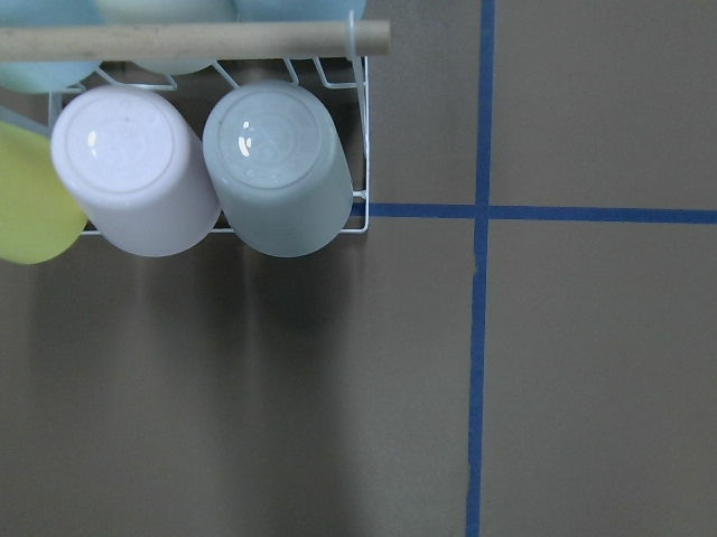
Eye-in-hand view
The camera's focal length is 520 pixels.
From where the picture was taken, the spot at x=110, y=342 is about 38 centimeters away.
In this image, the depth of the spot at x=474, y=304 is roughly 37 centimeters.
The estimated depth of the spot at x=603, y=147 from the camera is 37 centimeters.
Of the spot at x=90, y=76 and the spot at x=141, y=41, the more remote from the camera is the spot at x=90, y=76.
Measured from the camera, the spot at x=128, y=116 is 22 centimeters away.
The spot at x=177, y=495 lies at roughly 38 centimeters from the camera.
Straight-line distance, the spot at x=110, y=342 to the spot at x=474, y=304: 27 centimeters.
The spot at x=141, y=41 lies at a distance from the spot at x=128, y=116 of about 3 centimeters.
